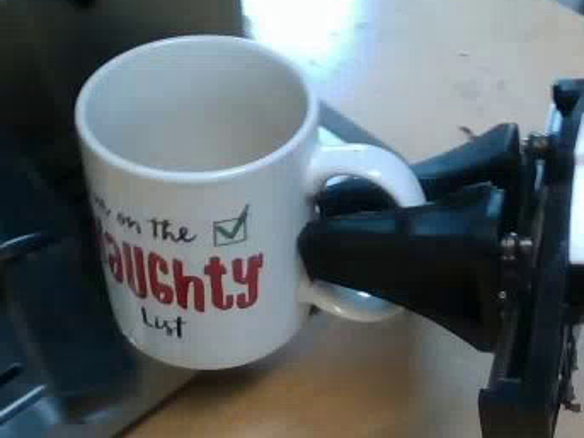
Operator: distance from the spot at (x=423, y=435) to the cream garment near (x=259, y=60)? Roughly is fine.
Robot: No cream garment visible
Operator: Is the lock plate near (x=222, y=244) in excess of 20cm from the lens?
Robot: Not in view
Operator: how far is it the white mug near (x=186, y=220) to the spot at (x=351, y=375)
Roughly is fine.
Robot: ~19cm
